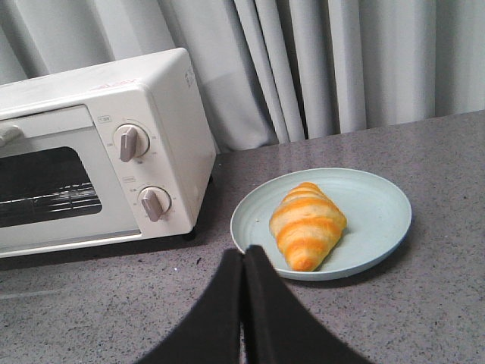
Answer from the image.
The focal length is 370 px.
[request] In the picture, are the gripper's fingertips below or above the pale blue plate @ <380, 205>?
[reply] below
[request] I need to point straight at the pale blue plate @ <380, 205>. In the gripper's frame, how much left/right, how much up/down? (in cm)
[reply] right by 16.2 cm and down by 11.8 cm
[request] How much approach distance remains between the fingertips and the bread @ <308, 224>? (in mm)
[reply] 238 mm
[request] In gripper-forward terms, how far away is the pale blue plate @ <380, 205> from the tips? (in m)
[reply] 0.297 m
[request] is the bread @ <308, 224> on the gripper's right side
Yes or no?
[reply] yes
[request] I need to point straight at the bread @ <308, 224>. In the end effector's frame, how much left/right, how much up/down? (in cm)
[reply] right by 6.7 cm and down by 11.2 cm
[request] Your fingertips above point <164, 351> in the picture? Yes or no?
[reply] yes
